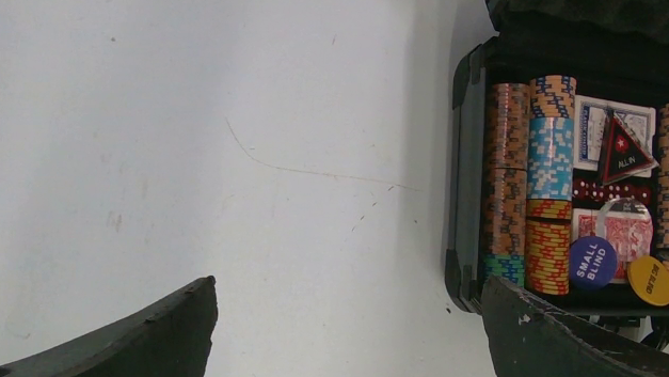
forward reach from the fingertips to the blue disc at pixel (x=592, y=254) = 0.154 m
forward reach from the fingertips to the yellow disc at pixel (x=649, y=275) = 0.150 m
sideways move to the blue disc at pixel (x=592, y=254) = 0.209 m to the right
